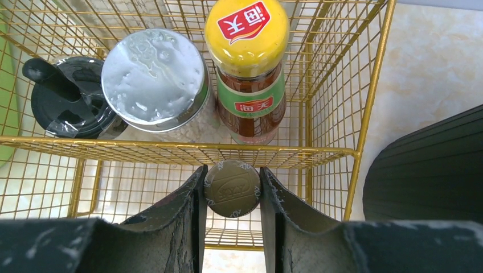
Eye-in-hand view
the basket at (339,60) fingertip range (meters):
0.125
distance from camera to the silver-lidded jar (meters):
0.131
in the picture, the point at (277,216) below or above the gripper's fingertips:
below
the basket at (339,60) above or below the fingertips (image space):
above
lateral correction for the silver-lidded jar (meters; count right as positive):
-0.041
